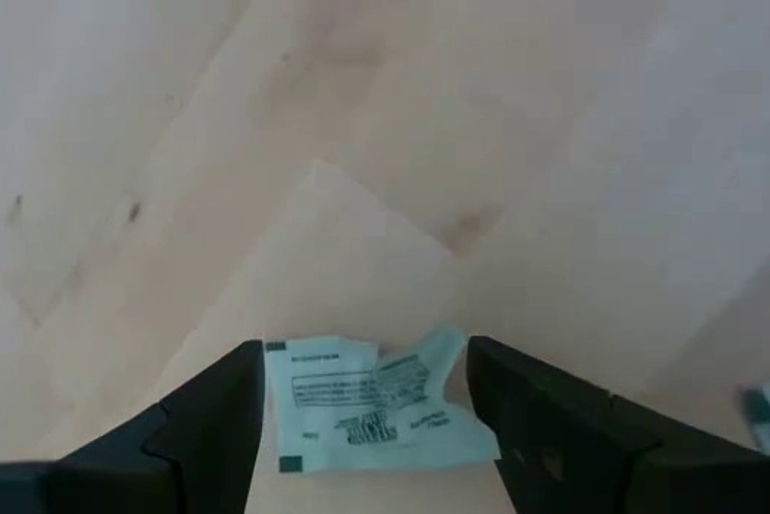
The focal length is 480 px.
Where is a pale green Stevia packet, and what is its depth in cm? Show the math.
Location: (365, 417)
Opposite edges: (377, 347), (387, 467)
Size in pixels = √((387 - 377)² + (467 - 347)²) = 120 px
Physical size ≈ 3.0 cm
Distance from the camera = focal length × physical size / size in pixels = 480 × 3.0 / 120 = 12.0 cm
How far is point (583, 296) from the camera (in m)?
0.108
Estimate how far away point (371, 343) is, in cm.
12.4
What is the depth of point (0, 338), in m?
0.172
